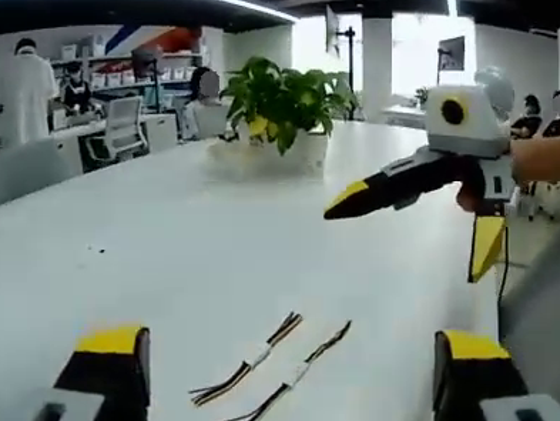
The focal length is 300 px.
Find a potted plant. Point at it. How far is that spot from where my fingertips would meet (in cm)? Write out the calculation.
Where the fingertips would meet: pixel (292, 309), depth ~ 12.4 cm
Potted plant: pixel (284, 103), depth ~ 75.6 cm
Ahead = object depth - fingertip depth = 75.6 - 12.4 = 63.2 cm
Right of the fingertips ~ -3.4 cm
Down from the fingertips ~ -28.5 cm
Distance = sqrt(ahead**2 + right**2 + down**2) = sqrt(63.2**2 + (-3.4)**2 + (-28.5)**2) = 69.4 cm
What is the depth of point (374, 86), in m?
5.465
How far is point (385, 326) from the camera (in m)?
0.311
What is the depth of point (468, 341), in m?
0.088
